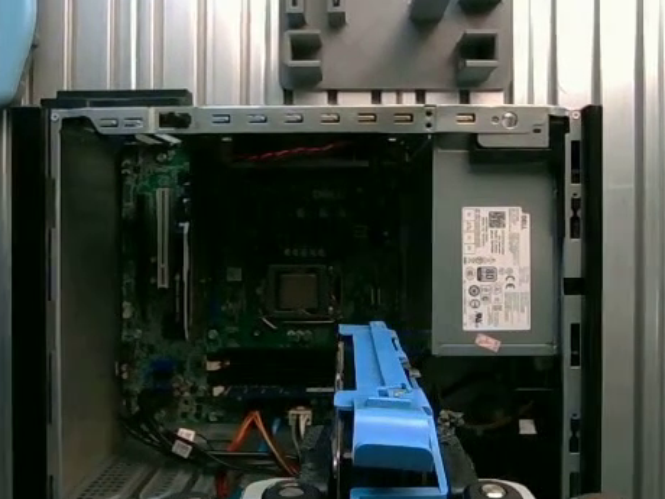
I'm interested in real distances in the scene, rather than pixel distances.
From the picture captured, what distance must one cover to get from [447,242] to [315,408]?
21.3 cm

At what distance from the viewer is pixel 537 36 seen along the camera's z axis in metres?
0.502

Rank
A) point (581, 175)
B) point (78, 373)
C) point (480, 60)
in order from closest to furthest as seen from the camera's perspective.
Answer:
point (581, 175)
point (78, 373)
point (480, 60)

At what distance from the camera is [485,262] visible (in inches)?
14.02

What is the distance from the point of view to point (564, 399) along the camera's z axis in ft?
1.145

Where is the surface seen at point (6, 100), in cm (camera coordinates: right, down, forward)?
(-27.5, -12.6, 48.1)

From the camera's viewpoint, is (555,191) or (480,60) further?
(480,60)

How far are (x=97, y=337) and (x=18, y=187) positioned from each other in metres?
0.154

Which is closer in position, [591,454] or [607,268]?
[591,454]

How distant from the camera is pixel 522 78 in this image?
0.503 metres

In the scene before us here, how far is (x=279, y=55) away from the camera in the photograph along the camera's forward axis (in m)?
0.503

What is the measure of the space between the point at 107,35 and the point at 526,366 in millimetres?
449

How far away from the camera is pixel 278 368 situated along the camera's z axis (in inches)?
19.58

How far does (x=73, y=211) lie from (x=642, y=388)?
1.631ft

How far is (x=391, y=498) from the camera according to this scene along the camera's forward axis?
12.1 cm

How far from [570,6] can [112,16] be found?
415mm

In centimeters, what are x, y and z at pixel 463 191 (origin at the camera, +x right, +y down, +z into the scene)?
(8.2, -3.6, 35.5)

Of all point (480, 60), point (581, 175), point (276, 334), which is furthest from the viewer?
point (276, 334)

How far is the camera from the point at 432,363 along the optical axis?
1.673ft

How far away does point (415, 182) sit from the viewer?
45.4 cm

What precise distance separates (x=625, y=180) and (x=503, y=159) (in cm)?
21.8

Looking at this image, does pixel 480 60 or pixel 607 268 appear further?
pixel 607 268

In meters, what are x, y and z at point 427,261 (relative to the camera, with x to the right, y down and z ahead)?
(0.064, 0.008, 0.384)
